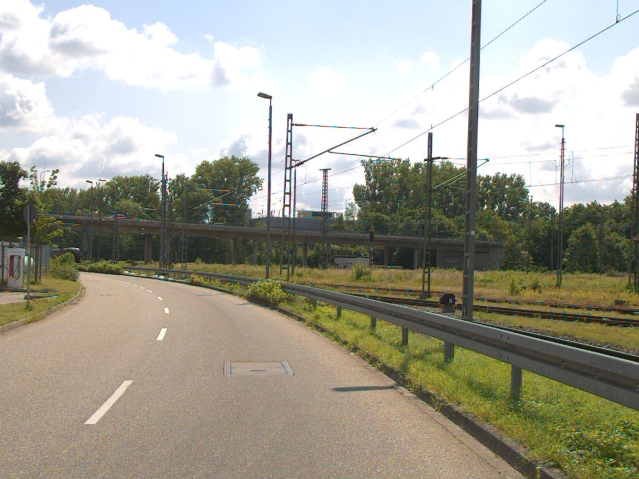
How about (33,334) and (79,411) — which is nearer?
(79,411)

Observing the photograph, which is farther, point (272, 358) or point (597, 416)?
point (272, 358)

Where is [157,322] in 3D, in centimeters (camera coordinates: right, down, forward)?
(-425, 209, 2206)

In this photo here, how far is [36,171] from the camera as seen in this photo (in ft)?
147

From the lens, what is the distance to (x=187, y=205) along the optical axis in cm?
6619

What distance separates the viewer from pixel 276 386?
419 inches

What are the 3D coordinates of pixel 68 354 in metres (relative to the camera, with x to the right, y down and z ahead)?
(-4.28, 1.87, 14.26)

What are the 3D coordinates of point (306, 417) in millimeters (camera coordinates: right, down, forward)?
(-132, 1714, 8497)

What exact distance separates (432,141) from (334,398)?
124ft

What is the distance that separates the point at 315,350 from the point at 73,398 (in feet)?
20.6

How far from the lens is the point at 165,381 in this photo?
10996 mm

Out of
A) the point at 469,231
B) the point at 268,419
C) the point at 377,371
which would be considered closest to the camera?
the point at 268,419

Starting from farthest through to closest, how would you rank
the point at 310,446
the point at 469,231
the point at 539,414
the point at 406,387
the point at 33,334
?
the point at 33,334
the point at 469,231
the point at 406,387
the point at 539,414
the point at 310,446

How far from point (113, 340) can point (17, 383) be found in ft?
20.4

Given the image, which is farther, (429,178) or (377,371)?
(429,178)

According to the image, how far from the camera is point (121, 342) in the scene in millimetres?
16644

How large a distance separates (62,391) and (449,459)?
17.8 ft

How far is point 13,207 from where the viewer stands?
3885 centimetres

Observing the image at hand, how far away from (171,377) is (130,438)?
13.3ft

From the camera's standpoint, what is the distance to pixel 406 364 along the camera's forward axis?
36.8ft

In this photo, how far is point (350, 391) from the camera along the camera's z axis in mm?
10229

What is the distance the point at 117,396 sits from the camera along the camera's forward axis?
31.9ft

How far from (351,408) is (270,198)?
37.2 meters
